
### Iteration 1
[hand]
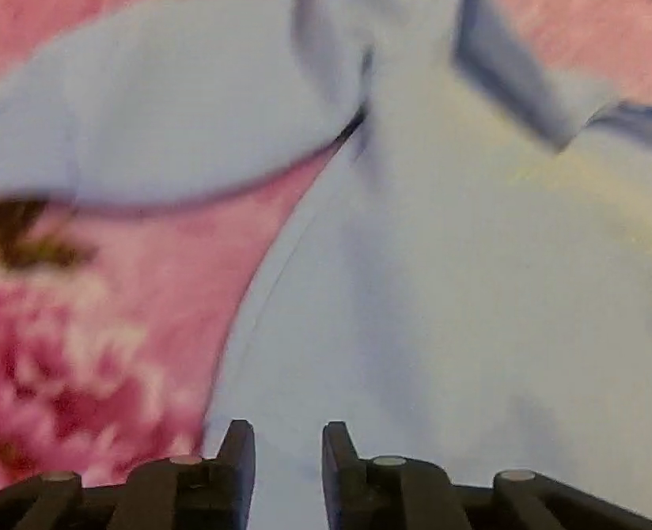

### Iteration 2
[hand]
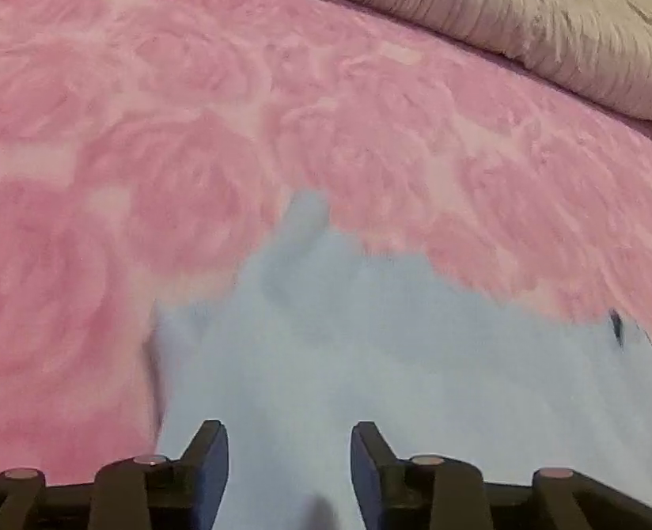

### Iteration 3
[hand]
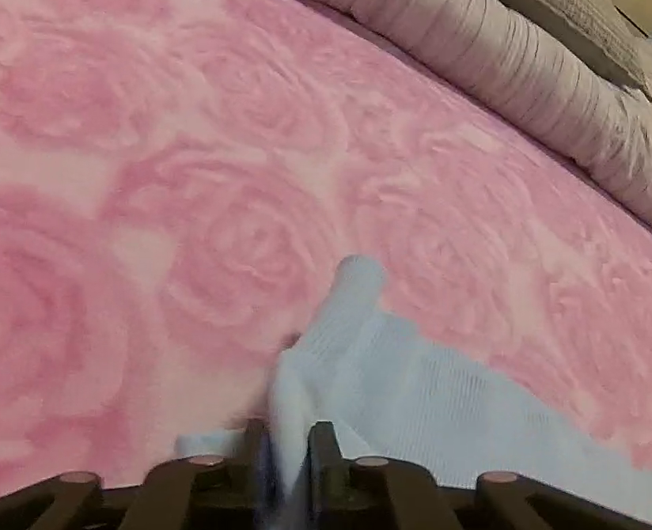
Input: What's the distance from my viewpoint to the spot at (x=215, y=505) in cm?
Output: The estimated depth of the spot at (x=215, y=505) from the camera is 9.1 cm.
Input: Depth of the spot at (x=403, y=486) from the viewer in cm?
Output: The spot at (x=403, y=486) lies at roughly 9.2 cm from the camera.
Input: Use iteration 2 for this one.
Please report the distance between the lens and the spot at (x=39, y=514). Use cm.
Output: Along the camera's viewing axis, the spot at (x=39, y=514) is 7.9 cm out.
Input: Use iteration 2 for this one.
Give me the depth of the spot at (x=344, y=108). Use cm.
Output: The estimated depth of the spot at (x=344, y=108) from the camera is 43.1 cm.
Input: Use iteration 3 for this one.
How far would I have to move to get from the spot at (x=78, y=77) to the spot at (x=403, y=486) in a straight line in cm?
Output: From the spot at (x=78, y=77) to the spot at (x=403, y=486) it is 24.7 cm.
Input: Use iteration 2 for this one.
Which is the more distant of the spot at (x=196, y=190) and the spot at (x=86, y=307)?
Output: For the spot at (x=196, y=190) versus the spot at (x=86, y=307), the deeper object is the spot at (x=196, y=190).
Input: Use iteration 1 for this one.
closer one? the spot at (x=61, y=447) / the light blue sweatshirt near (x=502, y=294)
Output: Between the spot at (x=61, y=447) and the light blue sweatshirt near (x=502, y=294), the lens is nearest to the spot at (x=61, y=447).
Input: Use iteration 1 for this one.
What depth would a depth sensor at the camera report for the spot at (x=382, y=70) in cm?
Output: The spot at (x=382, y=70) is at a depth of 37.7 cm.
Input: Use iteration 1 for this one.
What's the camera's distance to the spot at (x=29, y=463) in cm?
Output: The distance from the camera to the spot at (x=29, y=463) is 23.0 cm.
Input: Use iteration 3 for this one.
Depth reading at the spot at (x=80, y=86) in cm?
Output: Along the camera's viewing axis, the spot at (x=80, y=86) is 25.3 cm out.
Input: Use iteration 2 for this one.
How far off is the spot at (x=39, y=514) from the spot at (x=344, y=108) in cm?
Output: The real-world distance between the spot at (x=344, y=108) and the spot at (x=39, y=514) is approximately 38.9 cm.
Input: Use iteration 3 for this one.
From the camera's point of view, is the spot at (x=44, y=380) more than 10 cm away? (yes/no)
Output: yes
